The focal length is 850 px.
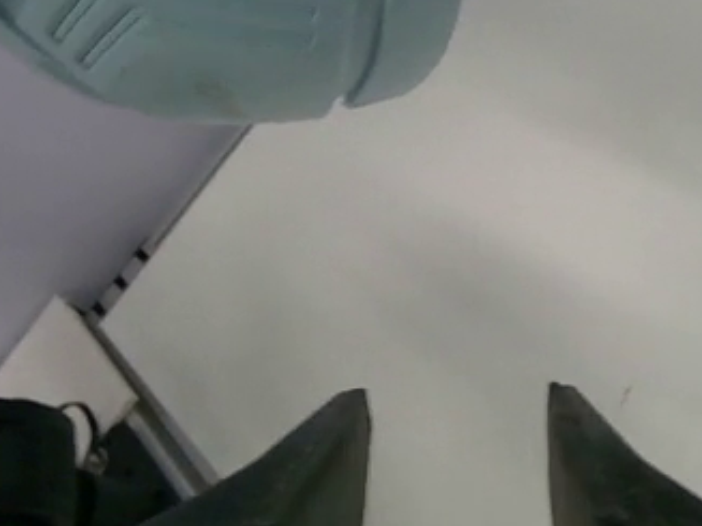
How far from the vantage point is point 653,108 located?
1.574 ft

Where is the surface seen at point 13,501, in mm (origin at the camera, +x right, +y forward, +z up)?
(-169, 457, -122)

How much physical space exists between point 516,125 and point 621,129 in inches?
3.02

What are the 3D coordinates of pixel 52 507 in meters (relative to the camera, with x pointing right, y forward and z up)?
(-0.155, 0.470, -0.130)

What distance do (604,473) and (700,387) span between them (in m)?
0.319

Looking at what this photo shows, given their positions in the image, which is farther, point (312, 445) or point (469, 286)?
point (469, 286)

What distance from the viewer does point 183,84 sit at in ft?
0.475

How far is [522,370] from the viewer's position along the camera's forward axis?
1.477 ft

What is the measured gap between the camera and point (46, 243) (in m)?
0.761

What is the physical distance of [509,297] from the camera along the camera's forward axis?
479 millimetres

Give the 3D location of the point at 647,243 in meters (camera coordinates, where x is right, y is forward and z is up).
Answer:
(0.158, 0.438, 0.011)

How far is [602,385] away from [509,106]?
0.706ft

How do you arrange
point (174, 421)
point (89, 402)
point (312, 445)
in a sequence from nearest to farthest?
point (312, 445) → point (174, 421) → point (89, 402)

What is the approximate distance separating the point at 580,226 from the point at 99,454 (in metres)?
0.382

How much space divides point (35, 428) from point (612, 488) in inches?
17.73

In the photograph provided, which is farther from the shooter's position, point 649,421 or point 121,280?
point 121,280

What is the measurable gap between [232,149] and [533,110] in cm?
29.1

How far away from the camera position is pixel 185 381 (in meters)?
0.624

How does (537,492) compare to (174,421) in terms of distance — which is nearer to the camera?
(537,492)

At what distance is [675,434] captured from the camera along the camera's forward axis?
14.94 inches

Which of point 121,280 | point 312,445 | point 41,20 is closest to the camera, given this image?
point 312,445

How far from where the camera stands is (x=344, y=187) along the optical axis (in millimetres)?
618

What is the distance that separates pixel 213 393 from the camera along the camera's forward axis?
0.598m
